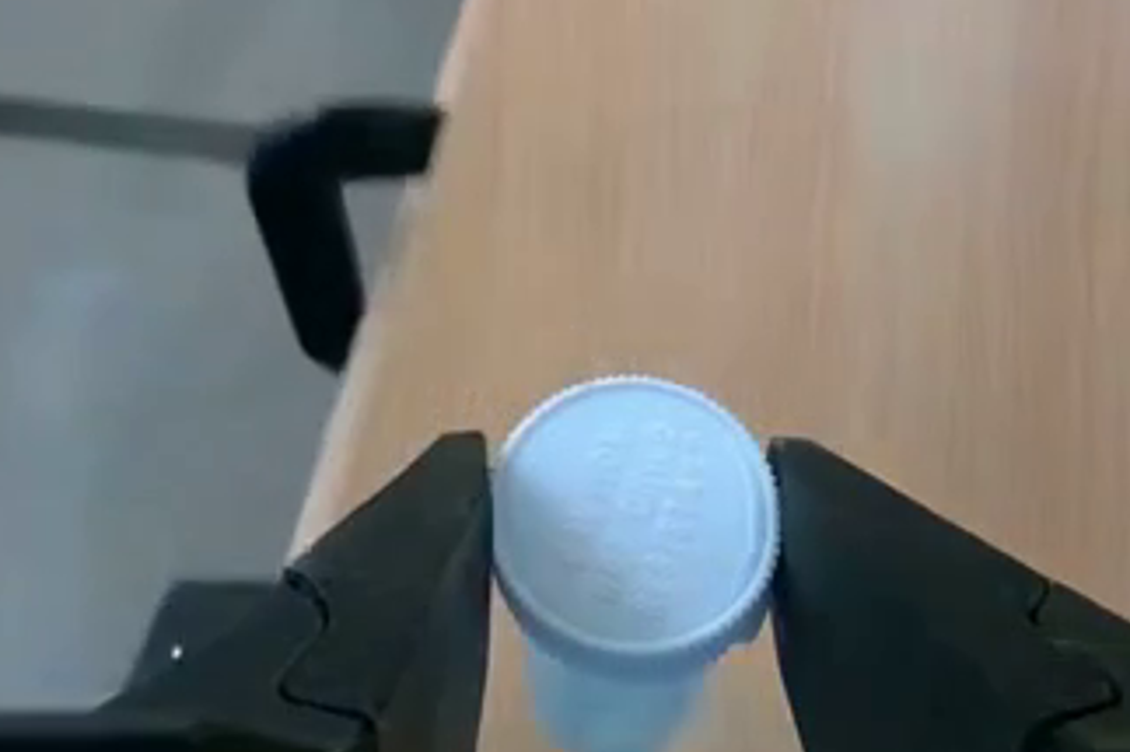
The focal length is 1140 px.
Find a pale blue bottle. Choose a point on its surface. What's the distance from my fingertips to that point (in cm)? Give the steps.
Where the fingertips would meet: at (647, 494), depth ≈ 11.0 cm
Pale blue bottle: at (627, 557), depth ≈ 9.1 cm
Forward = object depth - fingertip depth = 9.1 - 11.0 = -1.9 cm
Right of the fingertips ≈ -0.3 cm
Down from the fingertips ≈ 0.2 cm
Distance = √(forward² + right² + down²) = √((-1.9)² + (-0.3)² + 0.2²) = 1.9 cm
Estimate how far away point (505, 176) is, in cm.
21.5
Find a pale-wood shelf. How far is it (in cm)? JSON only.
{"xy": [953, 113], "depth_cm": 22.1}
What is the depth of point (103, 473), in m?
1.26
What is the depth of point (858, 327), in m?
0.20
